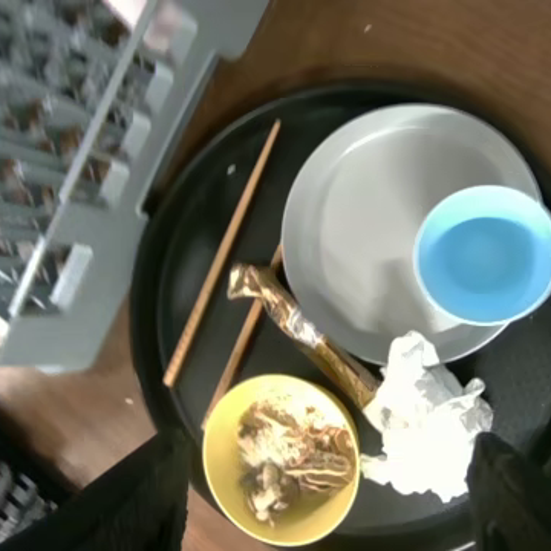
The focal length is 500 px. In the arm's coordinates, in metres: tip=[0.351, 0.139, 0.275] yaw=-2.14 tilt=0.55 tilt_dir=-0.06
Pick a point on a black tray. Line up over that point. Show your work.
Black tray: pixel (534, 365)
Spot straight below the gripper: (432, 342)
Offset right in the picture: about 0.067 m
Offset up in the picture: about -0.016 m
Picture right, in the arm's axes = (cos(yaw), sin(yaw)) = (cos(-2.14), sin(-2.14)) = (-0.539, -0.842)
Picture up, in the arm's axes = (-sin(yaw), cos(yaw)) = (0.842, -0.539)
Move = offset right * picture right + offset up * picture up = 0.067 * (-0.539, -0.842) + (-0.016) * (0.842, -0.539) = (-0.050, -0.048) m
Goal = tip + move = (0.351, 0.139) + (-0.050, -0.048) = (0.301, 0.091) m
Length of the move = sqrt((-0.050)^2 + (-0.048)^2) = 0.069 m
Lined up to begin with (within 0.02 m)? 0.069 >= 0.02, so no
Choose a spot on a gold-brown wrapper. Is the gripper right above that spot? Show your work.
Gold-brown wrapper: pixel (256, 283)
Spot straight below the gripper: (432, 342)
Offset right in the picture: about -0.133 m
Offset up in the picture: about 0.039 m
Picture right, in the arm's axes = (cos(yaw), sin(yaw)) = (cos(-2.14), sin(-2.14)) = (-0.539, -0.842)
Picture up, in the arm's axes = (-sin(yaw), cos(yaw)) = (0.842, -0.539)
Move = offset right * picture right + offset up * picture up = -0.133 * (-0.539, -0.842) + 0.039 * (0.842, -0.539) = (0.105, 0.091) m
Goal = tip + move = (0.351, 0.139) + (0.105, 0.091) = (0.456, 0.230) m
Length of the move = sqrt(0.105^2 + 0.091^2) = 0.139 m
Lined up (within 0.02 m)? 0.139 >= 0.02, so no
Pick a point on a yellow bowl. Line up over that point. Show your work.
Yellow bowl: pixel (309, 519)
Spot straight below the gripper: (432, 342)
Offset right in the picture: about -0.086 m
Offset up in the picture: about -0.130 m
Picture right, in the arm's axes = (cos(yaw), sin(yaw)) = (cos(-2.14), sin(-2.14)) = (-0.539, -0.842)
Picture up, in the arm's axes = (-sin(yaw), cos(yaw)) = (0.842, -0.539)
Move = offset right * picture right + offset up * picture up = -0.086 * (-0.539, -0.842) + (-0.130) * (0.842, -0.539) = (-0.063, 0.142) m
Goal = tip + move = (0.351, 0.139) + (-0.063, 0.142) = (0.288, 0.281) m
Length of the move = sqrt((-0.063)^2 + 0.142^2) = 0.155 m
Lined up to begin with (within 0.02 m)? 0.155 >= 0.02, so no
